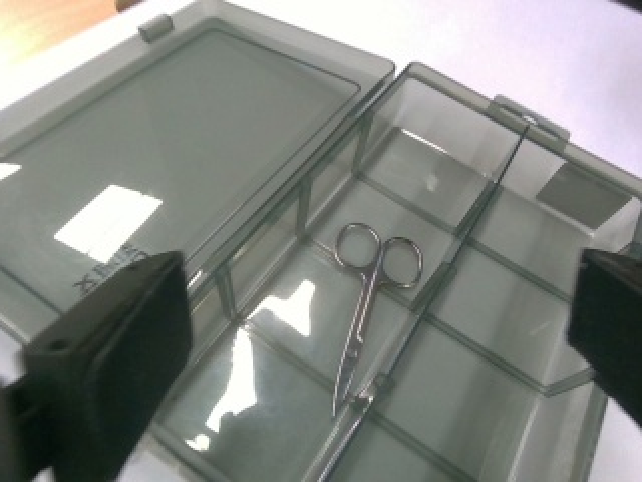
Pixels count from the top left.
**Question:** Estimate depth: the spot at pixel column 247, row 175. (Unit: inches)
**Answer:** 8.5

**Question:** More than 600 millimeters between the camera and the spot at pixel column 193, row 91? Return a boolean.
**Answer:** false

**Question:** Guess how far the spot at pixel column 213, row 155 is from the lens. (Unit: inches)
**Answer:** 8.6

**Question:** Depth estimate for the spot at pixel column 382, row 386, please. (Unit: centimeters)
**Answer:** 17.1

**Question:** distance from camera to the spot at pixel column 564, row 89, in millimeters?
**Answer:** 288

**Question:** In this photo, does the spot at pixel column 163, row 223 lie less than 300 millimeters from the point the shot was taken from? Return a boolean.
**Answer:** true

